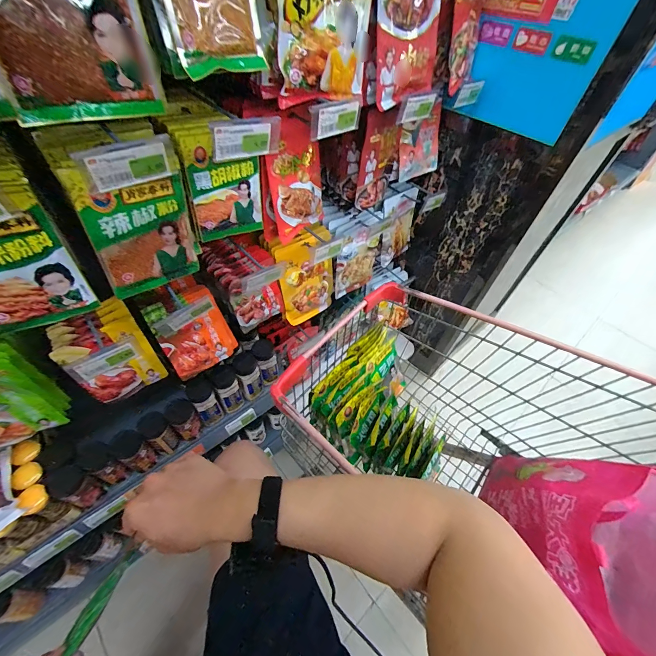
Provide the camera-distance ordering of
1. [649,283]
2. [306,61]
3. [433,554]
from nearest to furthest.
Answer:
[433,554]
[306,61]
[649,283]

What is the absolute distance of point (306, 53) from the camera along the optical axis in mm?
439

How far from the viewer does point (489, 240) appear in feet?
2.875

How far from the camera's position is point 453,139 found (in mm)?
815

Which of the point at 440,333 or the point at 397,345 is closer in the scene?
the point at 440,333

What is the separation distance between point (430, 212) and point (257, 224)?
0.603 m

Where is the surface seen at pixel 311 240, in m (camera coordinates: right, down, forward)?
(-0.040, -0.209, 0.745)

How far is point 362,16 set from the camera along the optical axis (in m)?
0.447

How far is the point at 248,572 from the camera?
498mm

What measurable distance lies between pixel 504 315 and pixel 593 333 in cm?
45.0

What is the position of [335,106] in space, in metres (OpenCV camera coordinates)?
(0.011, -0.327, 0.459)

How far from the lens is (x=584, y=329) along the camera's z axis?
1.547 meters

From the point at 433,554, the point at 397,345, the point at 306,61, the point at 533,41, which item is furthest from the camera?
the point at 397,345

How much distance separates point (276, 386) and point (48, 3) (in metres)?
0.457

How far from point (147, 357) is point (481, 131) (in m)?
0.916

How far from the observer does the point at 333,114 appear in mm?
468

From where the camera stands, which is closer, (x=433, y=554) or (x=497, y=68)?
(x=433, y=554)

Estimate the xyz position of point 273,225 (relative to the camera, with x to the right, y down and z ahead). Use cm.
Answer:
(-11.5, -21.9, 66.0)

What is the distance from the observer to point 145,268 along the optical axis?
0.490 m

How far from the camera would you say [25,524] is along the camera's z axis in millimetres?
552

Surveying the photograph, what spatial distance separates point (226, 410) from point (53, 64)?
25.91 inches

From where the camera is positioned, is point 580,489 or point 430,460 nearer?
point 580,489

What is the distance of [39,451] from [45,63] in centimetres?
65.1
